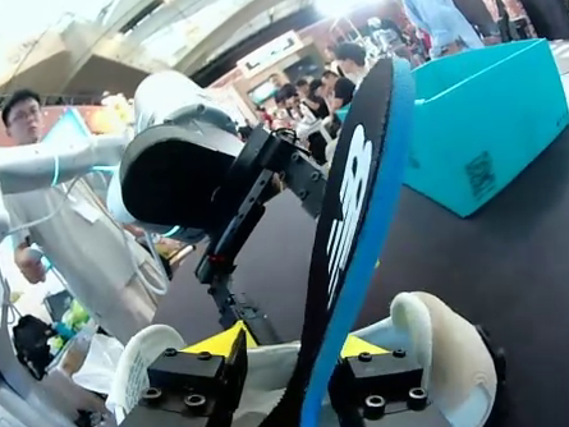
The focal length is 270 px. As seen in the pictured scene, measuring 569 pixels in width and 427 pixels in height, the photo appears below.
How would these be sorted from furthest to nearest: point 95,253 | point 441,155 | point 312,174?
point 95,253
point 441,155
point 312,174

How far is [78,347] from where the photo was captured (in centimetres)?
132.1

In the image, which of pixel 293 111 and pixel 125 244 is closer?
pixel 125 244

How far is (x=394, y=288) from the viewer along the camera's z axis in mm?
252

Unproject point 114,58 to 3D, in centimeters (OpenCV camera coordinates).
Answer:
(-369.2, -347.0, 429.3)

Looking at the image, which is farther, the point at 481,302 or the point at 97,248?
the point at 97,248

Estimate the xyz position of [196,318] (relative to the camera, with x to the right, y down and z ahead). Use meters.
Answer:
(-0.166, 0.196, 0.458)

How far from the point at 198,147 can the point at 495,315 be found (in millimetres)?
252

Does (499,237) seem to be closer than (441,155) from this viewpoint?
Yes

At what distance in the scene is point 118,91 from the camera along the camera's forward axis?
5.208 meters

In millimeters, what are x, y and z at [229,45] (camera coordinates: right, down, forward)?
(-1444, -4471, 6027)

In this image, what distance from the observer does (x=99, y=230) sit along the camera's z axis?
83.0 centimetres

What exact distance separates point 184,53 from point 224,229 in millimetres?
7382

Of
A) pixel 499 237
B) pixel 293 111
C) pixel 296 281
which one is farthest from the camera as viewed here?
pixel 293 111

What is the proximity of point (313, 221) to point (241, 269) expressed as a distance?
175mm

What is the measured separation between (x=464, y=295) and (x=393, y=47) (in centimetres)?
481.9

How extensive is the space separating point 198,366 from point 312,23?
768.1 centimetres

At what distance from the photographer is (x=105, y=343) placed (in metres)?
1.330

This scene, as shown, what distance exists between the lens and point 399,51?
3712 millimetres

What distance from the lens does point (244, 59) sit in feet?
20.492

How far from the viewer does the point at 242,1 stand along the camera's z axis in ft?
16.818

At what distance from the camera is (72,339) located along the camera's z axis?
1354 mm

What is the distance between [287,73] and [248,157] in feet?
23.164
